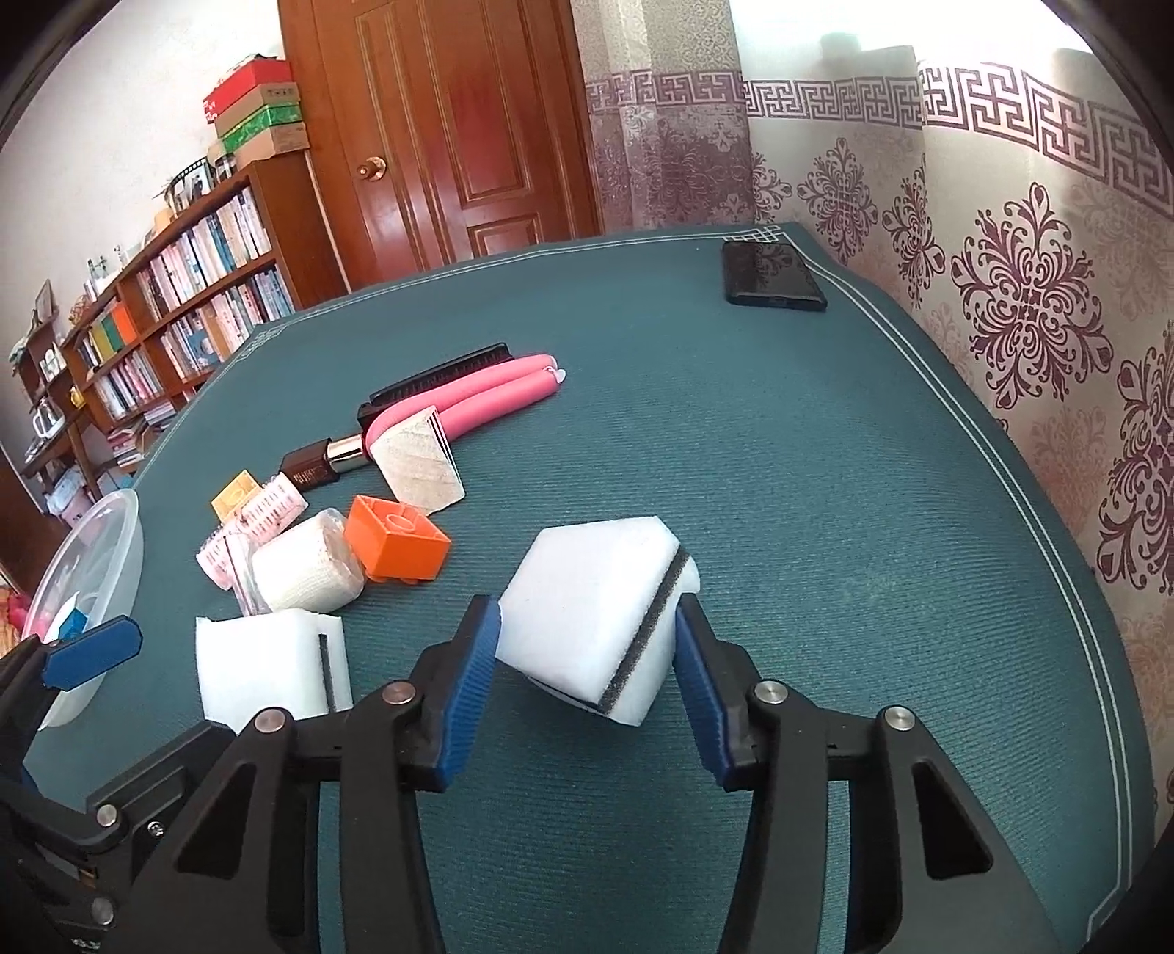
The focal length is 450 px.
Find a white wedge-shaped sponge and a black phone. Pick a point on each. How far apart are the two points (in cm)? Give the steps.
White wedge-shaped sponge: pixel (588, 604), depth ≈ 10.5 cm
Black phone: pixel (764, 273), depth ≈ 32.3 cm
Offset across the image ≈ 25.8 cm
Depth offset = 32.3 - 10.5 = 21.8 cm
Total distance = sqrt(offset across the image^2 + depth offset^2) = sqrt(25.8^2 + 21.8^2) = 33.8 cm
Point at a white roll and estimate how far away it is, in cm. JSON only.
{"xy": [307, 568], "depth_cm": 14.9}
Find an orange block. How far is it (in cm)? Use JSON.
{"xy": [393, 538], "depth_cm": 15.2}
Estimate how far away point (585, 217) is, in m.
1.001
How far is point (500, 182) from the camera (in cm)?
93.3
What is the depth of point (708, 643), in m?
0.093
